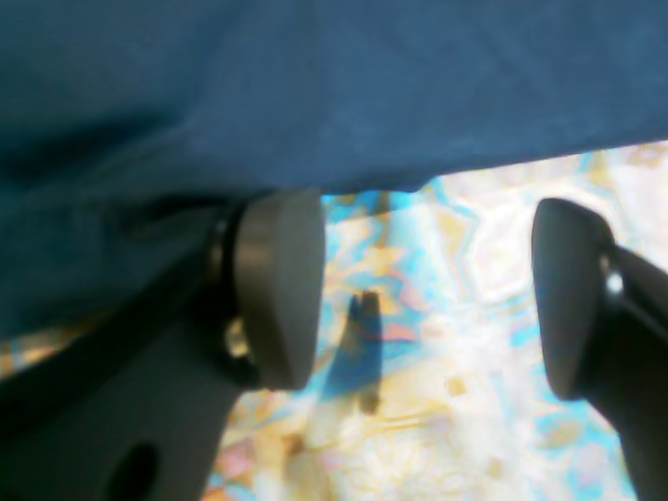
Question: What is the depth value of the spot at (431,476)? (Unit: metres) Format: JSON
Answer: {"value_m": 0.181}

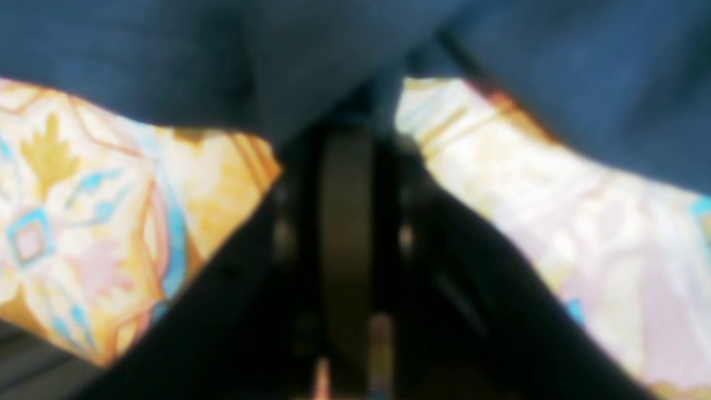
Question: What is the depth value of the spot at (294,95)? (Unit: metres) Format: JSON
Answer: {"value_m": 0.112}

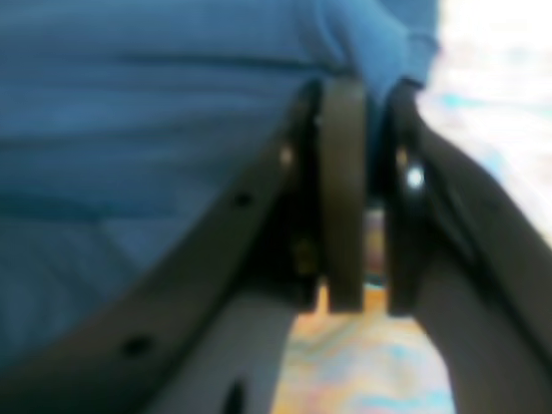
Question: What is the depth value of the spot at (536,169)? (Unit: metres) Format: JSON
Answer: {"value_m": 0.206}

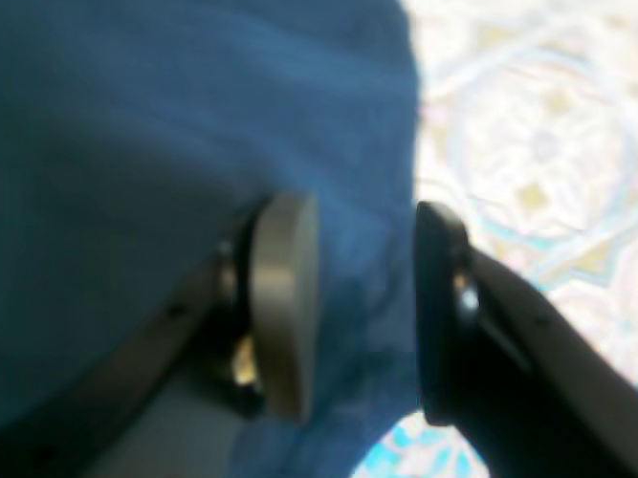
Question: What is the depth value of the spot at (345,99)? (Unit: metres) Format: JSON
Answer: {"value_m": 0.218}

